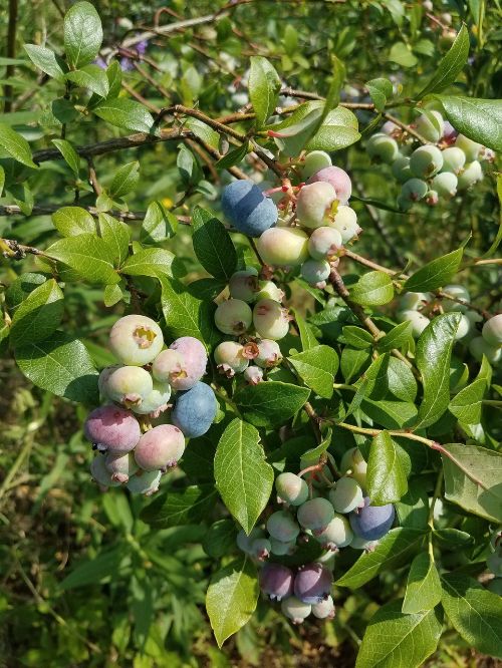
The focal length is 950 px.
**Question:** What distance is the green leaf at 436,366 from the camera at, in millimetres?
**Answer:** 269 mm.

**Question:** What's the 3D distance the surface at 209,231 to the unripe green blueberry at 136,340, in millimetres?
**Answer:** 48 mm.

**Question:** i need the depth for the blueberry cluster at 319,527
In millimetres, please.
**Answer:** 266 mm.

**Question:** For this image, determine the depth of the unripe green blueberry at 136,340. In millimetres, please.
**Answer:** 233 mm.

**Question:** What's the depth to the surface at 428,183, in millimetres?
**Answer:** 339 mm.

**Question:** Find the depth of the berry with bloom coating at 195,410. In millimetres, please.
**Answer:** 239 mm.

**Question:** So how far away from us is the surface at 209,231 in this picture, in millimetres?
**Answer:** 266 mm.

